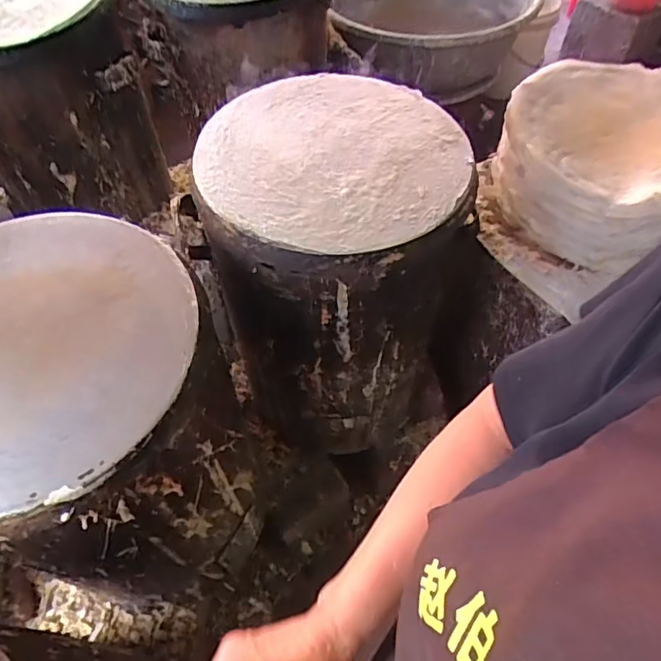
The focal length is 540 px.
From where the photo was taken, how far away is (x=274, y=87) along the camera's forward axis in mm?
802

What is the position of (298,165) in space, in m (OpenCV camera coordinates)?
(-0.042, -0.219, 0.712)

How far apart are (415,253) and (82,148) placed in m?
0.814

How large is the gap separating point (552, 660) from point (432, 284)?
62.0 centimetres

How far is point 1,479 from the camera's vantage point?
499 millimetres

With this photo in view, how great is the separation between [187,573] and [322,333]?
1.424ft

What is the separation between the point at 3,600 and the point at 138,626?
41.5 cm

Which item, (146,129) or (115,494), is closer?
(115,494)

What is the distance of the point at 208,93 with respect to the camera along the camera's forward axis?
1153 mm

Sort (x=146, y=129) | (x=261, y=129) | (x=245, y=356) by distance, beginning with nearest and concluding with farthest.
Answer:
(x=261, y=129) < (x=245, y=356) < (x=146, y=129)

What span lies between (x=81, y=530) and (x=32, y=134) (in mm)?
855

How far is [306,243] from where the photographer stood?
642mm

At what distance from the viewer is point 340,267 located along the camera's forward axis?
64.9 cm

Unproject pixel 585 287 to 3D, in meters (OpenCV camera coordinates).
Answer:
(0.419, -0.070, 0.883)

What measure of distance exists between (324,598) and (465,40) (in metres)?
1.217

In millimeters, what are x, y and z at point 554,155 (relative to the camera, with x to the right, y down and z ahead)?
(331, -259, 795)

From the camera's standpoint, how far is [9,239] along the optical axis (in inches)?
25.90

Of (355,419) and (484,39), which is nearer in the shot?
(355,419)

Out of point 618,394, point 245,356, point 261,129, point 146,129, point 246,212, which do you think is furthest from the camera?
point 146,129

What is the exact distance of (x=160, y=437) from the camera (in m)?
0.537

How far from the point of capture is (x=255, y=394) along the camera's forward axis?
1041mm

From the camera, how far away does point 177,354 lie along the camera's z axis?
1.877ft

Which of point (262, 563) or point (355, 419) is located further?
point (262, 563)
